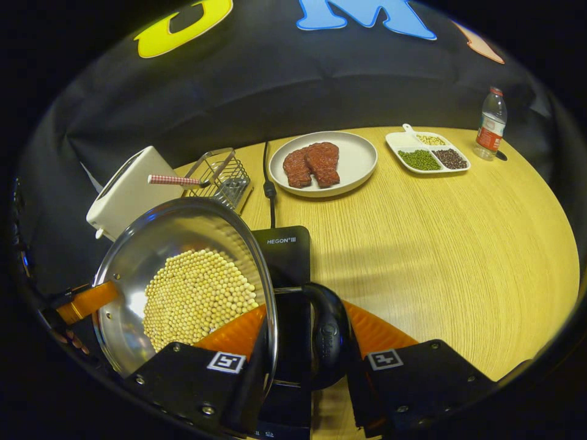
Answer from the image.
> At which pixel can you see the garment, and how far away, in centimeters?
Garment not visible
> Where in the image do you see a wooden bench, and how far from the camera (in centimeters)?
460,244, 19.9 cm
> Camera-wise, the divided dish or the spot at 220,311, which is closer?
spot at 220,311
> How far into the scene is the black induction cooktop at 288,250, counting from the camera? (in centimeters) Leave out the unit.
20.4
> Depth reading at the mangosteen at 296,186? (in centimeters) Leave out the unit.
No mangosteen in this image
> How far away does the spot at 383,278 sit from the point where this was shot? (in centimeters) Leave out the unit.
21.2
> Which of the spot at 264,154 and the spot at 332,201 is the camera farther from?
spot at 264,154
